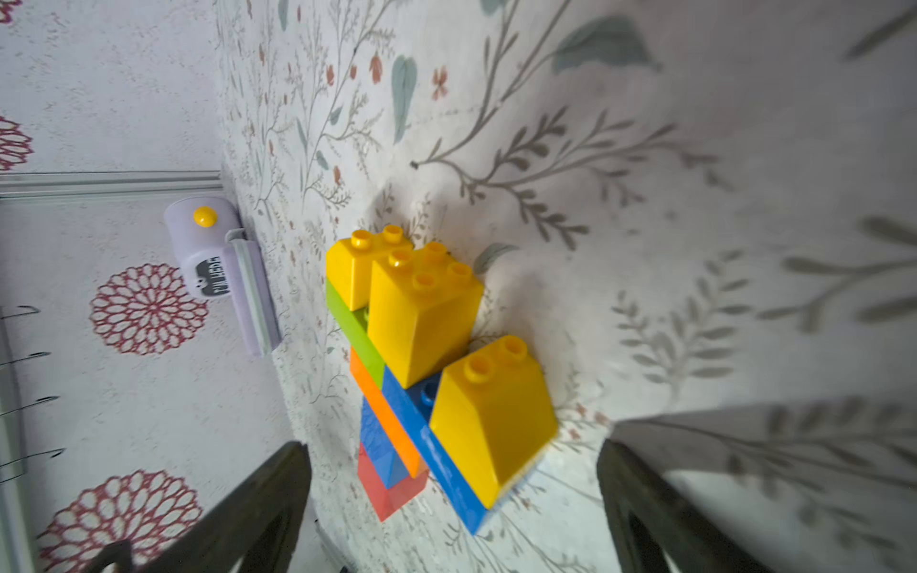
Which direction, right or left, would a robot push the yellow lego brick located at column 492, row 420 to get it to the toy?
left
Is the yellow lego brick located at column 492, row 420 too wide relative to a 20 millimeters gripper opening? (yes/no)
yes
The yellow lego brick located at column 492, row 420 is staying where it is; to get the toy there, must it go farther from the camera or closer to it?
closer
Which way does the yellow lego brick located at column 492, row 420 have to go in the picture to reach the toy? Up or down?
up
